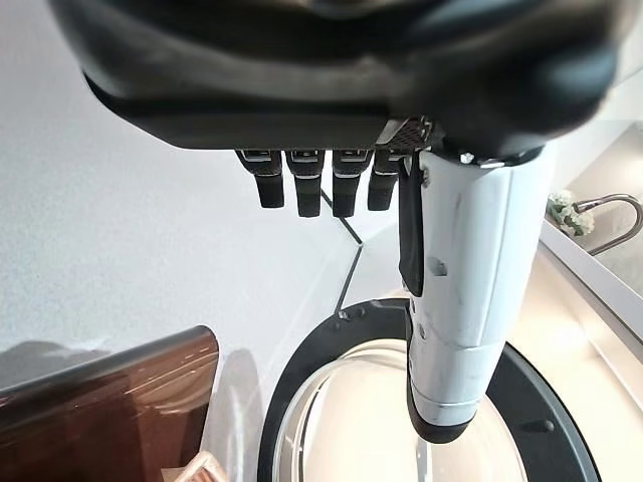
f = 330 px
1. Depth-wise, the surface at (x=42, y=290) or the surface at (x=135, y=381): which comes first?
I'd say the surface at (x=135, y=381).
2. Depth-wise, the surface at (x=31, y=303) or the surface at (x=141, y=405): which comes first?
I'd say the surface at (x=141, y=405).
3. Depth-wise, the surface at (x=89, y=308) or the surface at (x=144, y=436): which comes first?
I'd say the surface at (x=144, y=436).
